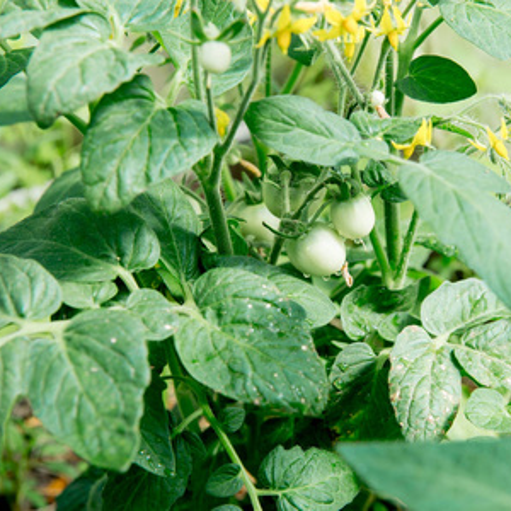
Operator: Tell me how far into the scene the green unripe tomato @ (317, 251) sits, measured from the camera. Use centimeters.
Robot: 40.6 cm
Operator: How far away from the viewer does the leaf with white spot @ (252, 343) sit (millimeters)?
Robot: 363 mm
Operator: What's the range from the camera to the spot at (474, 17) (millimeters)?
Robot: 415 mm
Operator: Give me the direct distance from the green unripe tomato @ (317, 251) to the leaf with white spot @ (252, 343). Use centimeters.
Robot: 5.9 cm
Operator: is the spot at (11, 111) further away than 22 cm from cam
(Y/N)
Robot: Y
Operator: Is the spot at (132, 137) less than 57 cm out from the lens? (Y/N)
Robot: Y
